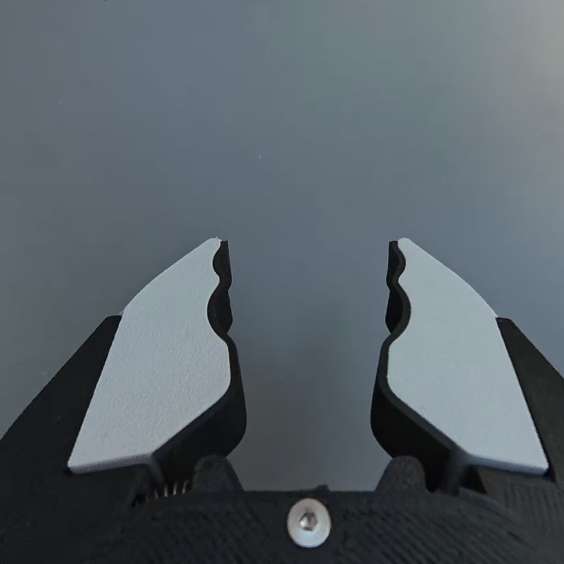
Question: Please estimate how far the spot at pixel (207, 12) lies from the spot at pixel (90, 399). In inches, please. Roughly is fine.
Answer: I'd say 10 in.

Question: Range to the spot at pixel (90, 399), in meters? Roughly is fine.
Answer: That's 0.07 m.

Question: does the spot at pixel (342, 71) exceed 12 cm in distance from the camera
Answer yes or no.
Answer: Yes

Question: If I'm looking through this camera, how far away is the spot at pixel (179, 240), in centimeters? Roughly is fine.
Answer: Approximately 20 cm.

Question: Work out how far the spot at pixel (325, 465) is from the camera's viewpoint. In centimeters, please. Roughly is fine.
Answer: It's roughly 18 cm from the lens.

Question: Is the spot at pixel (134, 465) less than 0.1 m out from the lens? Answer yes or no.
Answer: Yes

